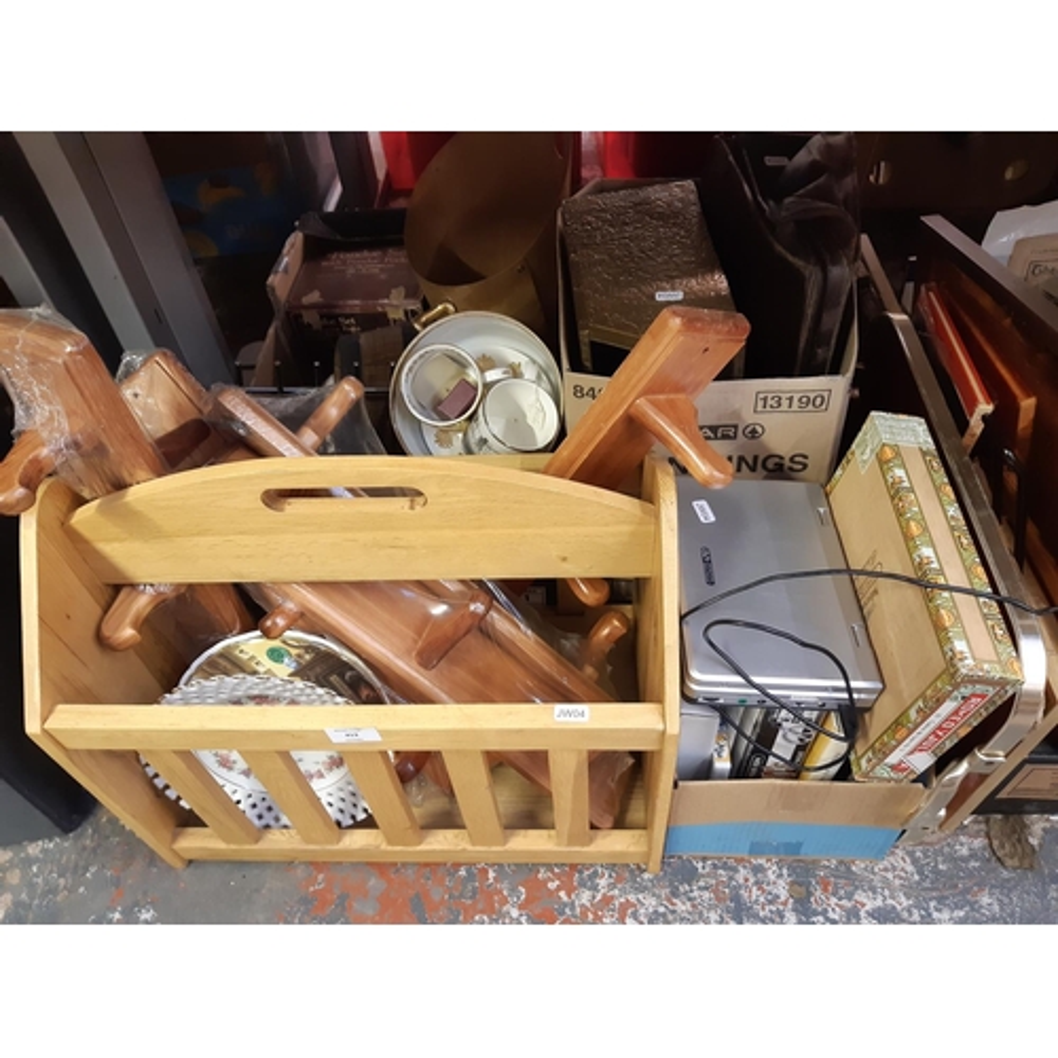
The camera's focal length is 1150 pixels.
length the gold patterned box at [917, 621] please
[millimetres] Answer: close to 248 millimetres
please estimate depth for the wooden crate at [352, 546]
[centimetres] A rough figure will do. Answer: Somewhere near 84 centimetres.
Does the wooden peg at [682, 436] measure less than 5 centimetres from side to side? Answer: yes
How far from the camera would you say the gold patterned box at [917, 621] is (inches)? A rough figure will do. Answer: The camera is 32 inches from the gold patterned box at [917, 621].
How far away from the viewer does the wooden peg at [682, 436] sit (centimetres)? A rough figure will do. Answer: Close to 76 centimetres.
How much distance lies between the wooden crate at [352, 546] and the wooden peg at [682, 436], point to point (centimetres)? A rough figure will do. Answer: Around 26 centimetres, point to point.
